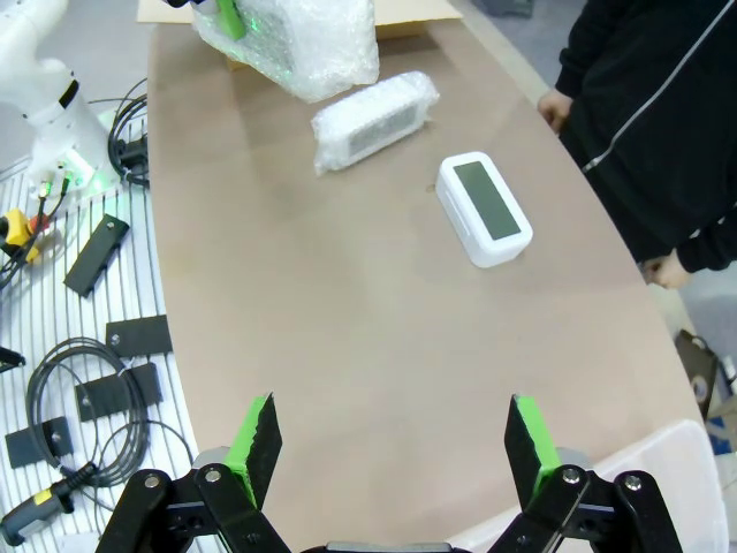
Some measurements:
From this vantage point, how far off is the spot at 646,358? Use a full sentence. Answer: The camera depth at the spot at 646,358 is 45.2 cm.
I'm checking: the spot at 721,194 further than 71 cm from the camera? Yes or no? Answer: no
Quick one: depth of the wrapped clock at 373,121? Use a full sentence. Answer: The distance from the camera to the wrapped clock at 373,121 is 47.5 cm.
